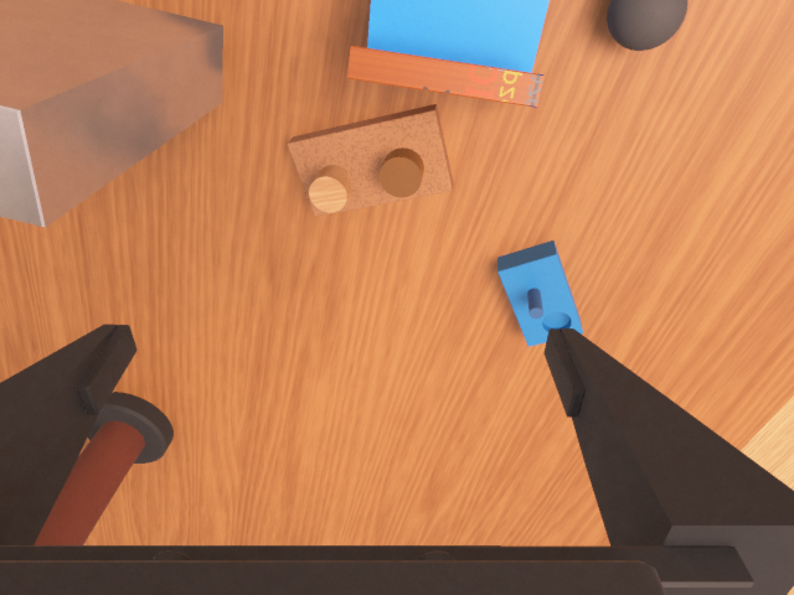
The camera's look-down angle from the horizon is 54 deg.
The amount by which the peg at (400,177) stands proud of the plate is 1.7 cm.
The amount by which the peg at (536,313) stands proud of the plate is 2.5 cm.
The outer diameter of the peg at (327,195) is 2.5 cm.
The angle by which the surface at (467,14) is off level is 0 deg.
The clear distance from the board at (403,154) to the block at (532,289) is 6.8 cm.
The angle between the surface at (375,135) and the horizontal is 0 deg.
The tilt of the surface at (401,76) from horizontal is 15 deg.
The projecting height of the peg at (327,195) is 2.1 cm.
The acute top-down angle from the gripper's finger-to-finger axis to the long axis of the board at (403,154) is 16 deg.
